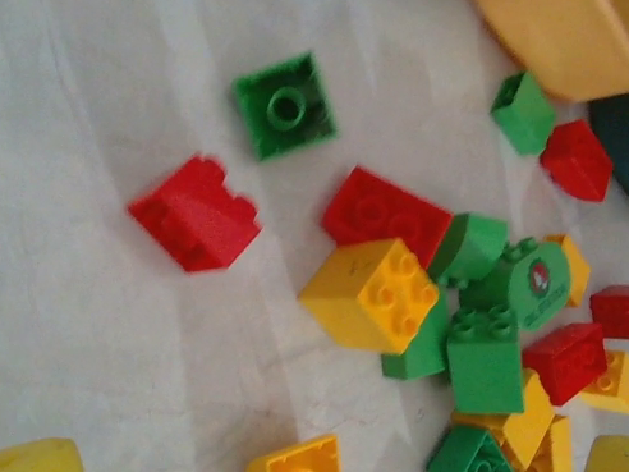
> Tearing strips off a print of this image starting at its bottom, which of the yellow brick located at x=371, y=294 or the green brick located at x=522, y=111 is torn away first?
The yellow brick.
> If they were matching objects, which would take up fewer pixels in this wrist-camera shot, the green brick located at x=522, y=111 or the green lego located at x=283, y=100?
The green brick.
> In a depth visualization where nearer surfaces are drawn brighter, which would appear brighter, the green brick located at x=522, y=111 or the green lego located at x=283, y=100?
The green lego.
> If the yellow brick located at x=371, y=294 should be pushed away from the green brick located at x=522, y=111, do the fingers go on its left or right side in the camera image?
Right.
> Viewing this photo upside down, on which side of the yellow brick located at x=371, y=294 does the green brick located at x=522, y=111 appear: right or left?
Left.
